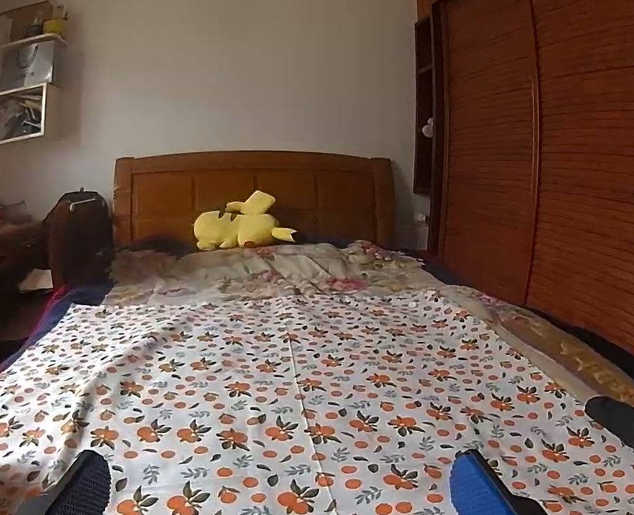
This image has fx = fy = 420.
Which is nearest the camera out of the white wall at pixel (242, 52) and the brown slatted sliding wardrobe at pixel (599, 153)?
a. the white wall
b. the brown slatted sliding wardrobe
b. the brown slatted sliding wardrobe
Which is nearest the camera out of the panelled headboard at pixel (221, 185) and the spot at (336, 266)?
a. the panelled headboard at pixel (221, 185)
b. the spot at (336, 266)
b. the spot at (336, 266)
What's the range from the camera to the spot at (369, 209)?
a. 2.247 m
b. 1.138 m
a. 2.247 m
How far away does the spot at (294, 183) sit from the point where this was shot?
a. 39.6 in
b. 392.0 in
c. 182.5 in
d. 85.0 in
d. 85.0 in
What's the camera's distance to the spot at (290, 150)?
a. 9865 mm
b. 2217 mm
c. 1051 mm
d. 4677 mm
b. 2217 mm
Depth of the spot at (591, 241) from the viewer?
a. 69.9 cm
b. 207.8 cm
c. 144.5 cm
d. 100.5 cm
d. 100.5 cm
